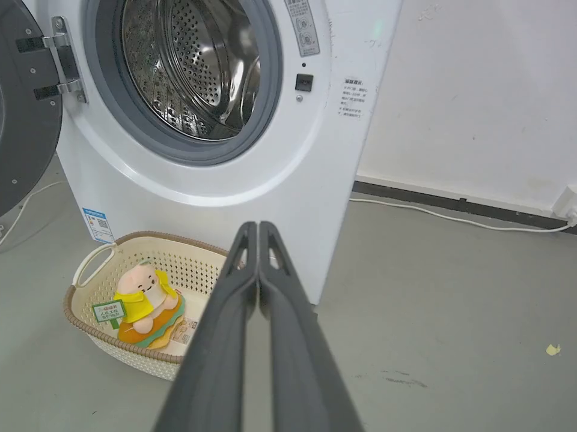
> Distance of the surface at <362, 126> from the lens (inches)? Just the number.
16.0
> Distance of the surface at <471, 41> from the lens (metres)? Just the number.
0.766
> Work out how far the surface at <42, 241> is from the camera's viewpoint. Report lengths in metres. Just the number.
0.747
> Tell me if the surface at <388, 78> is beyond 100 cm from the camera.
no
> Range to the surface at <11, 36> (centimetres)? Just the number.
36.4
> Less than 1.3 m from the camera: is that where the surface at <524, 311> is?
yes
